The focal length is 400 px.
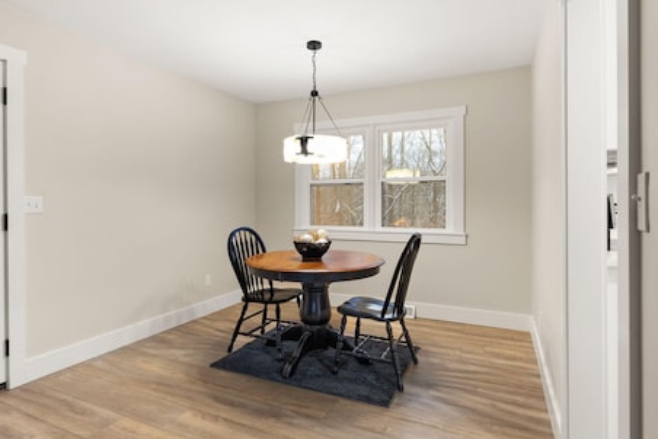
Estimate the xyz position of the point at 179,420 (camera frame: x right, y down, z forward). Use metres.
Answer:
(-0.81, 1.08, 2.20)

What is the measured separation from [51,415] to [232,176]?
2.84m

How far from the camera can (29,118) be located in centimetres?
251

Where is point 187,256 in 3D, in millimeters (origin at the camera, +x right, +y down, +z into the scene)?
(-1412, 355, 3922)

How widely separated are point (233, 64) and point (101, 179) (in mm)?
1488

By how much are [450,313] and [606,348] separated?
232 centimetres

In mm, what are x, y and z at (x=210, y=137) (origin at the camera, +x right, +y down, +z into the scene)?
(-1280, -893, 4179)

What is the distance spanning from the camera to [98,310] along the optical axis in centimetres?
305

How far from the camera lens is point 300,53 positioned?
126 inches

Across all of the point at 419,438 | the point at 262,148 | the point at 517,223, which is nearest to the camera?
the point at 419,438

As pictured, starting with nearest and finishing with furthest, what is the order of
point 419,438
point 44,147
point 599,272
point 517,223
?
point 599,272 → point 419,438 → point 44,147 → point 517,223

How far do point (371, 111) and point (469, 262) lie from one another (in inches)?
72.8

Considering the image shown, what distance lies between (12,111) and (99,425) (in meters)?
1.96

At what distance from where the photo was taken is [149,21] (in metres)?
2.61

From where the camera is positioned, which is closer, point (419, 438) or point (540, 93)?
point (419, 438)

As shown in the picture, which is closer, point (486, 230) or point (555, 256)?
point (555, 256)

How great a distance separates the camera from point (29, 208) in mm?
2550

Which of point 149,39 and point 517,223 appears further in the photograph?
point 517,223

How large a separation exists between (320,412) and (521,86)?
325cm

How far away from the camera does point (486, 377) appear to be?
110 inches

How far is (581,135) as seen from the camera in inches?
67.7

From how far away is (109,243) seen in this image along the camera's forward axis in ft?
10.2

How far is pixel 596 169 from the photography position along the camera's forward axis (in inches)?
67.3
